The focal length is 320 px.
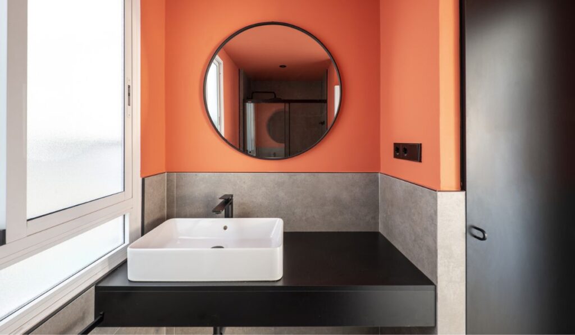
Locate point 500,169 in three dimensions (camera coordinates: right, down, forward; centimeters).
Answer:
(77, 1, 115)

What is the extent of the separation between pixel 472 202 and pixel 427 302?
1.35ft

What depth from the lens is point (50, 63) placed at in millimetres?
1003

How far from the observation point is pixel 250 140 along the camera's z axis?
1884mm

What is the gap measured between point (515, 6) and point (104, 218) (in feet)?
5.87

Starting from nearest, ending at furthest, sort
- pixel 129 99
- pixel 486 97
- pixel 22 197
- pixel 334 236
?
pixel 22 197 < pixel 486 97 < pixel 129 99 < pixel 334 236

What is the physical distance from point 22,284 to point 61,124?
509 mm

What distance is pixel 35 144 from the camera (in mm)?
953

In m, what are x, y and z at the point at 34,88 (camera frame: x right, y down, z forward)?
(-0.75, -0.24, 0.94)

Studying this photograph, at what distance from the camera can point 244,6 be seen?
1.89 meters

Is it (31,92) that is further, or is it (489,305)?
(489,305)

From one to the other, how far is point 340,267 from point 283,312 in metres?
0.33

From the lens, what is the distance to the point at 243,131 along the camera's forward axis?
1884 millimetres

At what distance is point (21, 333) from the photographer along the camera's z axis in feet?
2.85

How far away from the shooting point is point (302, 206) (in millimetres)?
1885

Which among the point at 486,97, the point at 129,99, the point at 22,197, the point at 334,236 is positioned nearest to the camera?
the point at 22,197

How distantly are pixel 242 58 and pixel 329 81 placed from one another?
532mm

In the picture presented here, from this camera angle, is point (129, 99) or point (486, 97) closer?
point (486, 97)

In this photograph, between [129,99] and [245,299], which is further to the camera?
[129,99]

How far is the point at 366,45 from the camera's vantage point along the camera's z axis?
1.88 m

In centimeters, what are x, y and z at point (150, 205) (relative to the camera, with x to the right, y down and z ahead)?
(-74, 20, 170)

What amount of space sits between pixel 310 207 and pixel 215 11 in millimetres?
1304

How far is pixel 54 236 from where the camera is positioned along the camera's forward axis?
1.01m
